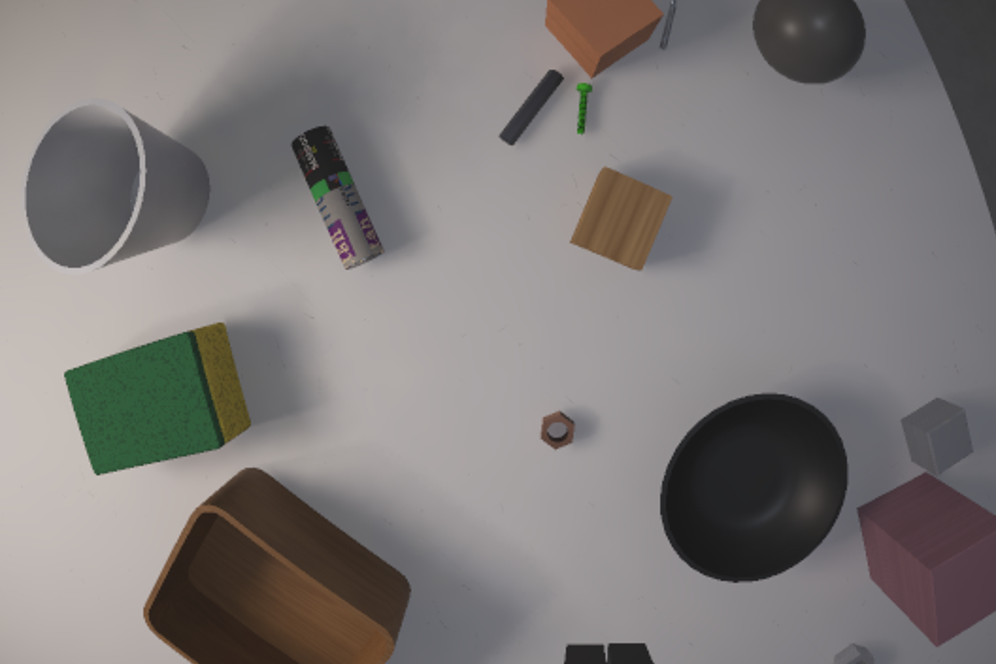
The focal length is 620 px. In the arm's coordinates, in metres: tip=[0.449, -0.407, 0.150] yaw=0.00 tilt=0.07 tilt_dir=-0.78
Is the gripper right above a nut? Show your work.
Nut: pixel (563, 438)
Where the gripper would land: (553, 400)
Gap right in the image ≈ 0.005 m
Gap up in the image ≈ -0.019 m
Image right, in the arm's axes = (cos(yaw), sin(yaw)) = (cos(0.00), sin(0.00)) = (1.000, 0.000)
Image up, in the arm's axes = (-sin(yaw), cos(yaw)) = (0.000, 1.000)
Move = gap right × image right + gap up × image up = 0.005 × (1.000, 0.000) + (-0.019) × (0.000, 1.000) = (0.005, -0.019) m
Target = tip + move = (0.449, -0.407) + (0.005, -0.019) = (0.454, -0.426) m
Length of the move = √(0.005² + (-0.019)²) = 0.01965 m
Lined up (within 0.02 m)? 0.01965 < 0.02, so yes
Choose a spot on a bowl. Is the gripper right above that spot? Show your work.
Bowl: pixel (753, 487)
Where the gripper would land: (553, 400)
Gap right in the image ≈ 0.111 m
Gap up in the image ≈ -0.049 m
Image right, in the arm's axes = (cos(yaw), sin(yaw)) = (cos(0.00), sin(0.00)) = (1.000, 0.000)
Image up, in the arm's axes = (-sin(yaw), cos(yaw)) = (0.000, 1.000)
Move = gap right × image right + gap up × image up = 0.111 × (1.000, 0.000) + (-0.049) × (0.000, 1.000) = (0.111, -0.049) m
Target = tip + move = (0.449, -0.407) + (0.111, -0.049) = (0.560, -0.456) m
Length of the move = √(0.111² + (-0.049)²) = 0.121 m
Lined up (within 0.02 m)? 0.121 ≥ 0.02, so no
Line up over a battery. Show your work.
Battery: pixel (336, 197)
Where the gripper would land: (553, 400)
Gap right in the image ≈ -0.103 m
Gap up in the image ≈ 0.104 m
Image right, in the arm's axes = (cos(yaw), sin(yaw)) = (cos(0.00), sin(0.00)) = (1.000, 0.000)
Image up, in the arm's axes = (-sin(yaw), cos(yaw)) = (0.000, 1.000)
Move = gap right × image right + gap up × image up = -0.103 × (1.000, 0.000) + 0.104 × (0.000, 1.000) = (-0.103, 0.104) m
Target = tip + move = (0.449, -0.407) + (-0.103, 0.104) = (0.346, -0.303) m
Length of the move = √((-0.103)² + 0.104²) = 0.146 m
Lined up before moving (within 0.02 m)? 0.146 ≥ 0.02, so no
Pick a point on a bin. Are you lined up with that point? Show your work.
Bin: pixel (274, 608)
Where the gripper would land: (553, 400)
Gap right in the image ≈ -0.169 m
Gap up in the image ≈ -0.127 m
Image right, in the arm's axes = (cos(yaw), sin(yaw)) = (cos(0.00), sin(0.00)) = (1.000, 0.000)
Image up, in the arm's axes = (-sin(yaw), cos(yaw)) = (0.000, 1.000)
Move = gap right × image right + gap up × image up = -0.169 × (1.000, 0.000) + (-0.127) × (0.000, 1.000) = (-0.169, -0.127) m
Target = tip + move = (0.449, -0.407) + (-0.169, -0.127) = (0.280, -0.534) m
Length of the move = √((-0.169)² + (-0.127)²) = 0.211 m
Lined up (within 0.02 m)? 0.211 ≥ 0.02, so no
